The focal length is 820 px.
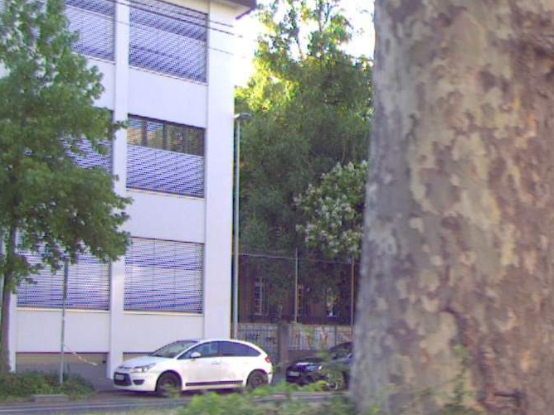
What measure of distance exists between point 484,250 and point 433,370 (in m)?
0.48

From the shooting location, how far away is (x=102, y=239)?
20346 millimetres

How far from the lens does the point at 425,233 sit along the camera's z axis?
10.2 ft

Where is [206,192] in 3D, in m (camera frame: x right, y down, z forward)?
(-2.25, -0.44, 28.03)

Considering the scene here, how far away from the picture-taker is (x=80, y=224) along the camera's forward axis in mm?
20177

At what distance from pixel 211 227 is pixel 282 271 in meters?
4.84

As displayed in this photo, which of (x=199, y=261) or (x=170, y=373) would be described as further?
(x=199, y=261)

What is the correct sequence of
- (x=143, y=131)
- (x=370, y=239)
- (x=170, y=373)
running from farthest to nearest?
(x=143, y=131), (x=170, y=373), (x=370, y=239)

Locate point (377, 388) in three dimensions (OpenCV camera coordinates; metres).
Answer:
(0.39, 0.68, 3.10)

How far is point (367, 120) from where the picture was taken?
137 inches

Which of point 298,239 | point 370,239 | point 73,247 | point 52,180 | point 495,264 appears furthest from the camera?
point 298,239

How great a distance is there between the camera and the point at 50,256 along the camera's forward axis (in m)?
20.4

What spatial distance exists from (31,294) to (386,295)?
904 inches

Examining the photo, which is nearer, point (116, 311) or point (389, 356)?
point (389, 356)

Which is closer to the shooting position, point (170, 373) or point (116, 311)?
point (170, 373)

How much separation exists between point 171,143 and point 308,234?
5555 mm

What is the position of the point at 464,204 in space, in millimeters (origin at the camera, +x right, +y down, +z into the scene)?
(717, -16, 3085)

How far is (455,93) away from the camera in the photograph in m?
3.16

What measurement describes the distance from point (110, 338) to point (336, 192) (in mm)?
10573

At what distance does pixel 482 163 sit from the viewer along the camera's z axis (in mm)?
3087

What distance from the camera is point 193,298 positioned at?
27.5 metres

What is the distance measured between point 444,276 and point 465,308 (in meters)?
0.15

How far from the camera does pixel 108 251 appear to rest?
21.4 meters
